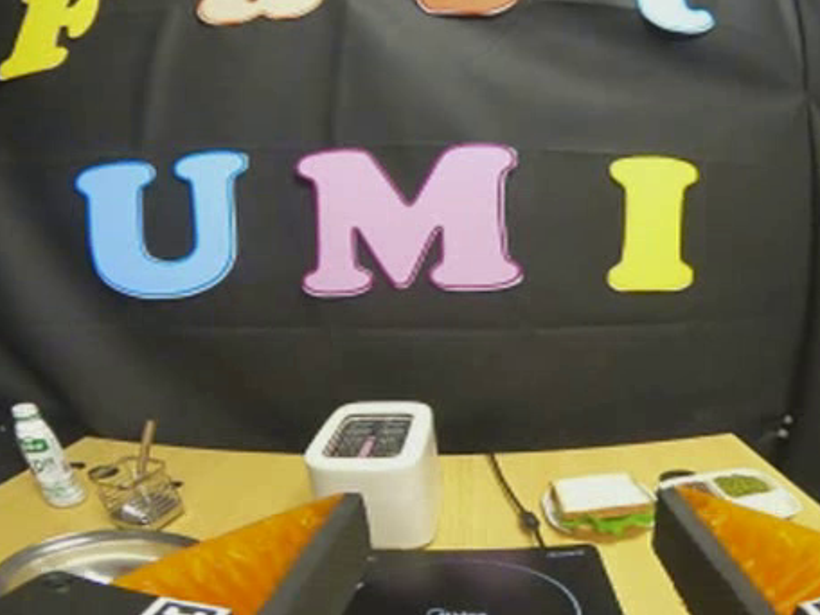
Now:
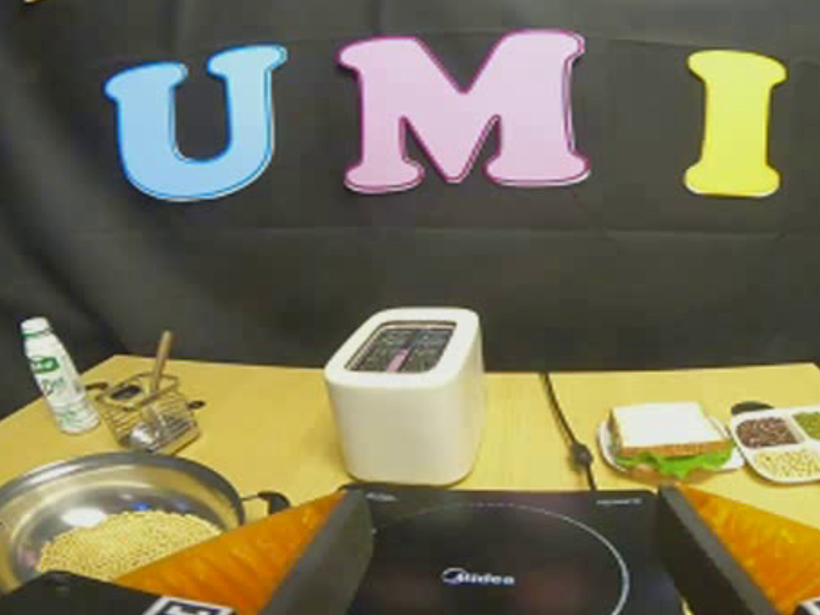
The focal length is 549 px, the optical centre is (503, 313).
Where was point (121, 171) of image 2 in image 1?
[92, 267]
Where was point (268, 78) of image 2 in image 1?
[231, 185]
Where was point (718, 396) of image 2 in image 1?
[646, 467]
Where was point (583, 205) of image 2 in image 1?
[517, 306]
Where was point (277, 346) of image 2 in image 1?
[243, 432]
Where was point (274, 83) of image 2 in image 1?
[236, 190]
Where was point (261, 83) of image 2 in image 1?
[224, 189]
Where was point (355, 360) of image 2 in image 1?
[328, 448]
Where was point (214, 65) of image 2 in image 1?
[181, 169]
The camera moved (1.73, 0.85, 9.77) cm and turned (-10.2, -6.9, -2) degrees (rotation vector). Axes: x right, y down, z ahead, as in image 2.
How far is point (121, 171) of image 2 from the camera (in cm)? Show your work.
Match in image 1: (92, 267)
Lens distortion: too large to triangulate
Estimated depth ~ 79.2 cm
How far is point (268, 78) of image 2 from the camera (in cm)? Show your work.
Match in image 1: (231, 185)
Lens distortion: too large to triangulate
Estimated depth ~ 76.8 cm
